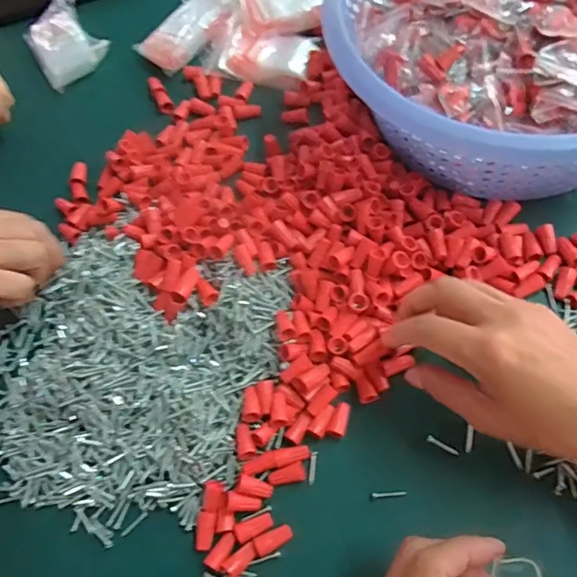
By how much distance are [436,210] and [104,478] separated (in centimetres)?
30.3

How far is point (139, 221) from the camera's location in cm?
41.0

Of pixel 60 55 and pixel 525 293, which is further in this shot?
pixel 60 55

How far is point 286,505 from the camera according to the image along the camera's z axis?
1.058 ft

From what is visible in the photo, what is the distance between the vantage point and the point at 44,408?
36.4 centimetres

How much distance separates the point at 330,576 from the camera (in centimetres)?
29.9

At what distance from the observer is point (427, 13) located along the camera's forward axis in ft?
1.293

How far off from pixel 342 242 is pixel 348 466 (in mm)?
154

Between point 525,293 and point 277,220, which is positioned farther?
point 277,220

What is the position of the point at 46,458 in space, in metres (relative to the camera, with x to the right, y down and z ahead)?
(-0.162, 0.115, 0.355)

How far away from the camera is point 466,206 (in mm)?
390

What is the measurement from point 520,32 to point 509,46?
0.013 metres

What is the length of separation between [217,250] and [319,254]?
0.072 metres

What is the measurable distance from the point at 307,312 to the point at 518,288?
0.484ft

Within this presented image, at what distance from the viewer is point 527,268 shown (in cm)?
36.3

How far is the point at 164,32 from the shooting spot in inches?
20.29

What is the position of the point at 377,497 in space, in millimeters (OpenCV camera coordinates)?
(56, 131, 315)

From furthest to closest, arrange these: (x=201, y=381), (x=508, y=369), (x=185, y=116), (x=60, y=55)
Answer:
(x=60, y=55)
(x=185, y=116)
(x=201, y=381)
(x=508, y=369)

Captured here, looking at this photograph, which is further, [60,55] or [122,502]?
[60,55]

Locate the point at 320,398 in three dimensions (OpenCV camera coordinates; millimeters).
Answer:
(21, 73, 341)

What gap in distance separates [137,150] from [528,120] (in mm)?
312

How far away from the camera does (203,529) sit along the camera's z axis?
0.322 meters

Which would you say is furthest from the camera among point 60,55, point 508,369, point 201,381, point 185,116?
point 60,55
